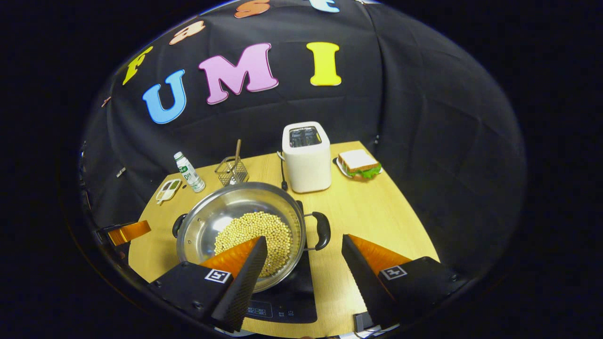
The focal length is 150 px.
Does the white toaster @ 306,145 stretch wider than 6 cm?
yep
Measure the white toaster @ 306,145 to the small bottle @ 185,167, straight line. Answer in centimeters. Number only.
48.1
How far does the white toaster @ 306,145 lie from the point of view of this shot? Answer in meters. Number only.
0.377
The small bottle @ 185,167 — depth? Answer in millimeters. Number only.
459
